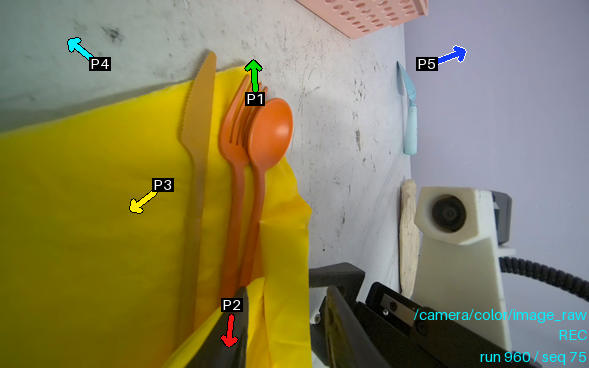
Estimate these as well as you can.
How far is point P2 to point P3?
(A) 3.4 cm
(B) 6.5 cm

B

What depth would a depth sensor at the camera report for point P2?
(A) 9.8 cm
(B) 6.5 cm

B

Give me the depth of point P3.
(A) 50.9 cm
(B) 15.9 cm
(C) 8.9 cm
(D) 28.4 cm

C

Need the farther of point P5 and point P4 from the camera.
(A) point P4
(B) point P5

B

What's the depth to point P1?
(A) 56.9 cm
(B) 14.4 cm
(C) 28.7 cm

B

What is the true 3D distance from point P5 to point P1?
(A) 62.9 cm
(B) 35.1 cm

A

